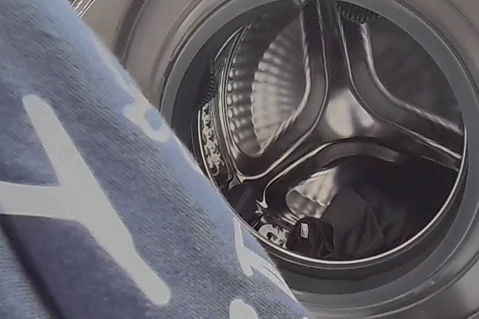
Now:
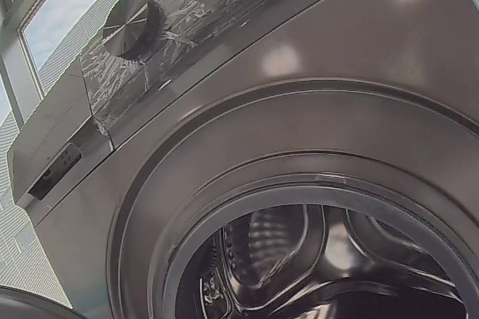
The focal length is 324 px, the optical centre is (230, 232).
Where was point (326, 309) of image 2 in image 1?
[327, 175]
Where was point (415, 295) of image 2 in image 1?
[417, 162]
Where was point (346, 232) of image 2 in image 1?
[349, 94]
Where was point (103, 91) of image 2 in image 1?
out of view
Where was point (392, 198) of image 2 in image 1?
out of view
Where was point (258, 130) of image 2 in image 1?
out of view
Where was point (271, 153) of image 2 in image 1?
out of view
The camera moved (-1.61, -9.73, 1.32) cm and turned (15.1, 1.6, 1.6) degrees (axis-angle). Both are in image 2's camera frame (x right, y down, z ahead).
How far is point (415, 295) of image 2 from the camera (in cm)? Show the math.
Match in image 1: (417, 162)
Lens distortion: too large to triangulate
Depth by eye ≈ 48.2 cm
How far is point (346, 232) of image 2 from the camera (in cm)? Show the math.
Match in image 1: (349, 94)
Lens distortion: too large to triangulate
Depth by eye ≈ 50.8 cm
